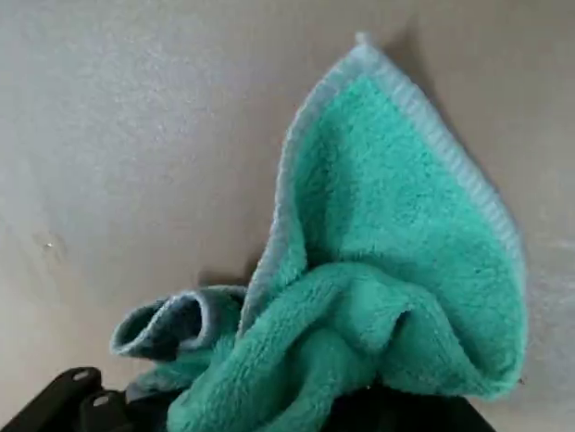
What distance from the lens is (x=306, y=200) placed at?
9.4 centimetres

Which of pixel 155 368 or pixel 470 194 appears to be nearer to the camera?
pixel 470 194

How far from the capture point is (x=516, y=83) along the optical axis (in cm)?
7.8

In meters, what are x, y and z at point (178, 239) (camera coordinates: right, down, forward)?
(-0.040, 0.009, 0.130)

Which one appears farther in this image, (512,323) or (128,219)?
(128,219)

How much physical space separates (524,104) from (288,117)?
5.5cm

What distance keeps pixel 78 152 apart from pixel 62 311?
0.094 m

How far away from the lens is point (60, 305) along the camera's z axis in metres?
0.174

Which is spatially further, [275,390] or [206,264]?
[206,264]

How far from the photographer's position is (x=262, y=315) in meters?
0.093

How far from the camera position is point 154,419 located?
0.092 metres

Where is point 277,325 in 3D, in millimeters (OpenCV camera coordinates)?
(-3, 27, 88)

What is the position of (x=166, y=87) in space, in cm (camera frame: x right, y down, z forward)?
(-3.5, -3.7, 10.3)

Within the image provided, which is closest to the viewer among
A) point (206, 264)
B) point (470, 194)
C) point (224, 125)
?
point (470, 194)

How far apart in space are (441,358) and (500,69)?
6.8 centimetres

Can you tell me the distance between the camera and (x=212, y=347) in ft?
0.360

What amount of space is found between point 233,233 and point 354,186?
0.048 m

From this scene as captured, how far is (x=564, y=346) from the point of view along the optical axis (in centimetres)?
10.3

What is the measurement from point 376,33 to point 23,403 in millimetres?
311

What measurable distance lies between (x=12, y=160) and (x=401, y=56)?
14.4 centimetres

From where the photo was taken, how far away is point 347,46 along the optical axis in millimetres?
85

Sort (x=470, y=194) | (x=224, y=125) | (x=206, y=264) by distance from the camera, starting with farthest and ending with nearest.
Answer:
(x=206, y=264) → (x=224, y=125) → (x=470, y=194)

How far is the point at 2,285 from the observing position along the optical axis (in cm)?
18.1
